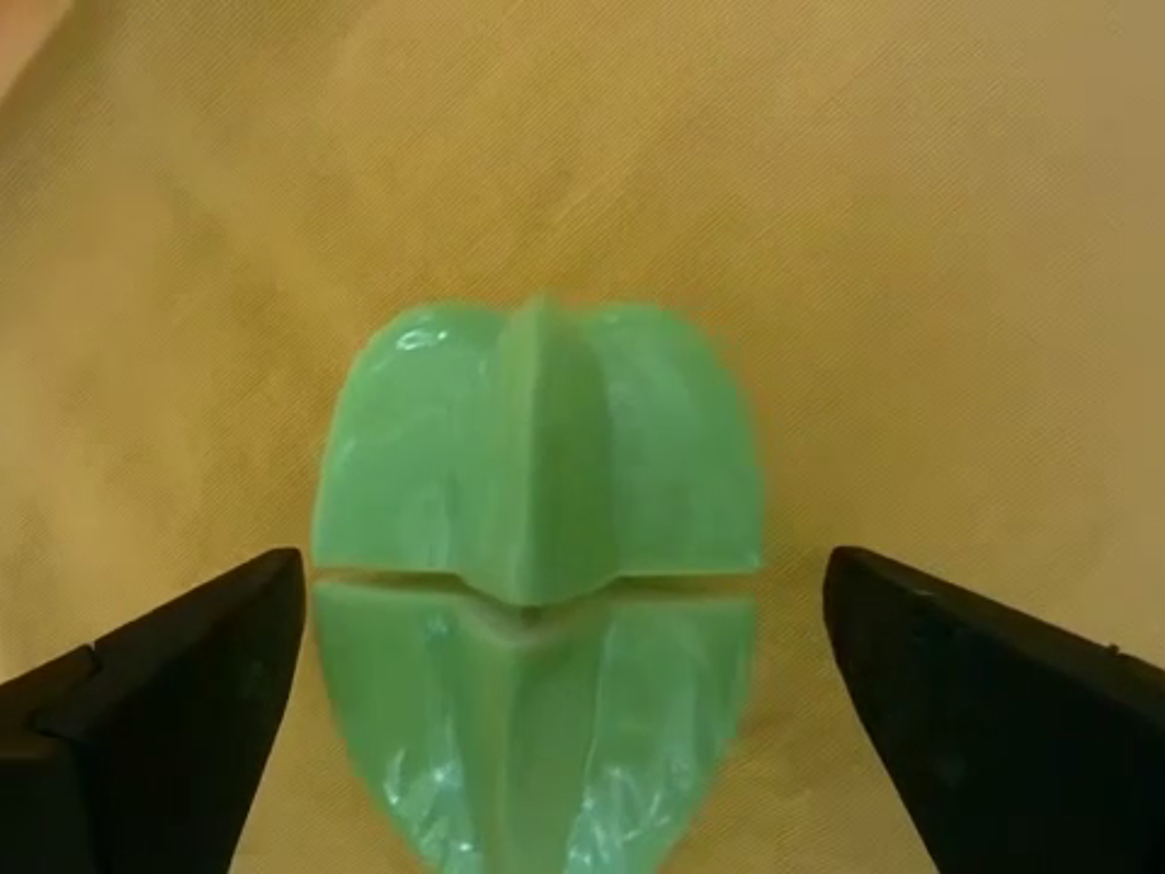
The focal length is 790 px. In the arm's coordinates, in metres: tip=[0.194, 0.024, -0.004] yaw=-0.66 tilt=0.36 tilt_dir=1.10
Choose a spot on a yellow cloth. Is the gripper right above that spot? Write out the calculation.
Yellow cloth: pixel (908, 183)
Spot straight below the gripper: (543, 582)
Error right in the picture ≈ 0.051 m
Error up in the picture ≈ 0.056 m
Picture right, in the arm's axes = (cos(yaw), sin(yaw)) = (cos(-0.66), sin(-0.66)) = (0.790, -0.613)
Picture up, in the arm's axes = (-sin(yaw), cos(yaw)) = (0.613, 0.790)
Move = error right × picture right + error up × picture up = 0.051 × (0.790, -0.613) + 0.056 × (0.613, 0.790) = (0.075, 0.013) m
Target = tip + move = (0.194, 0.024) + (0.075, 0.013) = (0.269, 0.037) m
Length of the move = √(0.075² + 0.013²) = 0.076 m
Lined up (within 0.02 m)? 0.076 ≥ 0.02, so no
